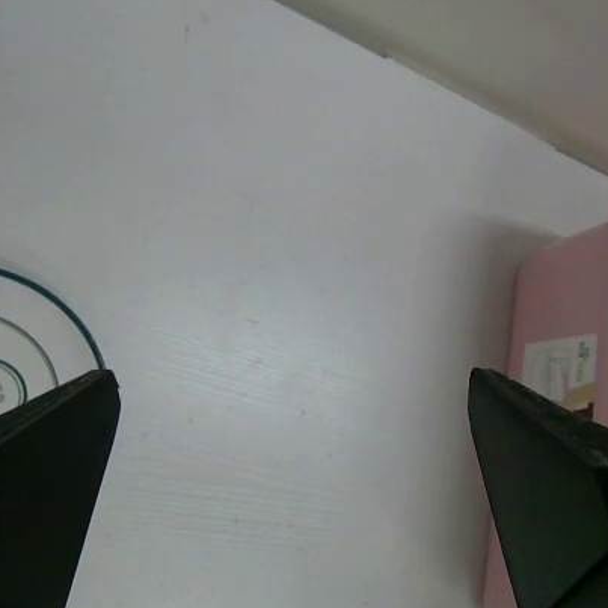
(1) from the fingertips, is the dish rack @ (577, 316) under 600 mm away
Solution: yes
